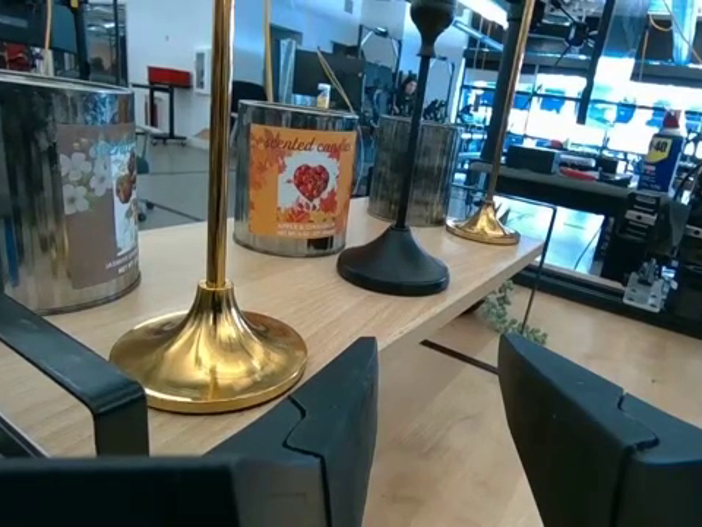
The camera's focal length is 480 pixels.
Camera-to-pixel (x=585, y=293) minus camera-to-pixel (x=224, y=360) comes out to fifty-five centimetres.
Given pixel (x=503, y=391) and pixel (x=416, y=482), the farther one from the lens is pixel (x=416, y=482).
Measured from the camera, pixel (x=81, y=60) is one hundred twenty centimetres away.
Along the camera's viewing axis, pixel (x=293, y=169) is twenty-eight centimetres out.
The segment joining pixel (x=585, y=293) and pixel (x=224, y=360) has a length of sixty-nine centimetres.
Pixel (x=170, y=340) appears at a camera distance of sixteen centimetres.
